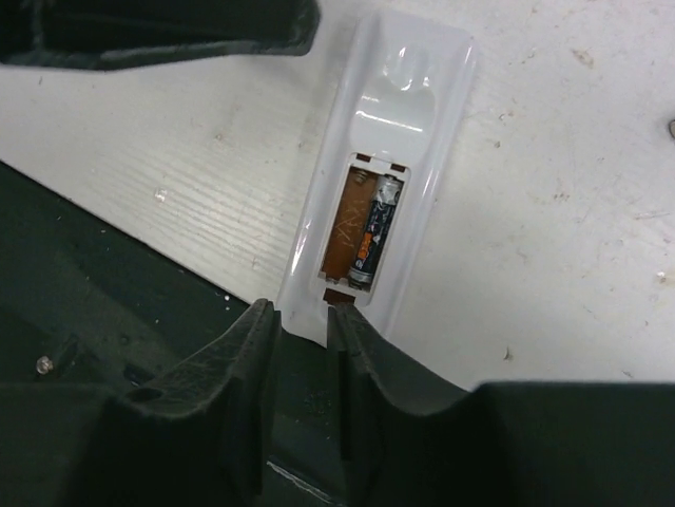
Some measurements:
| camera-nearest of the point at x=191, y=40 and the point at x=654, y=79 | The point at x=191, y=40 |
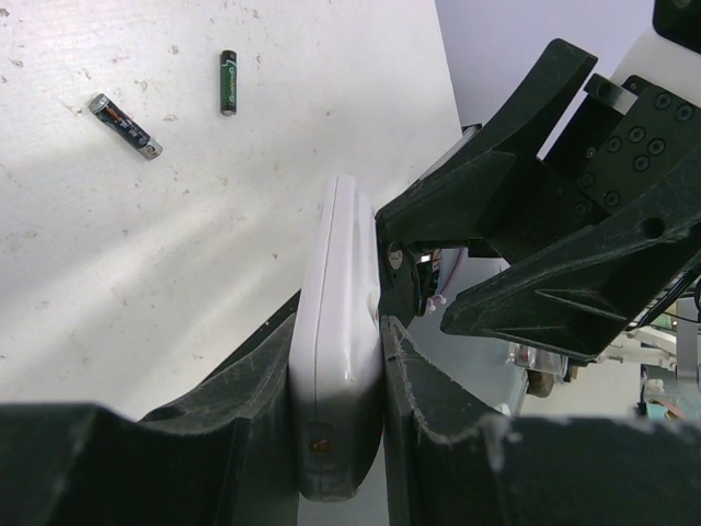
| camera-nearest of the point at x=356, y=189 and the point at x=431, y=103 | The point at x=356, y=189 |
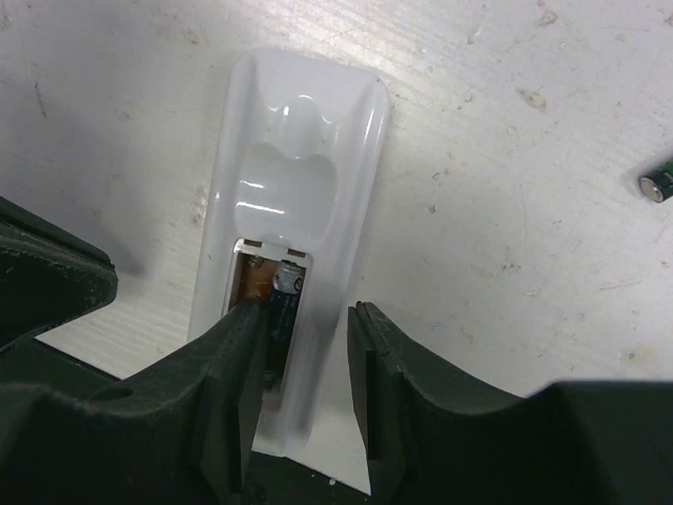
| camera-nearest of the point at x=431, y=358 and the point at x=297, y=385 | The point at x=431, y=358 |
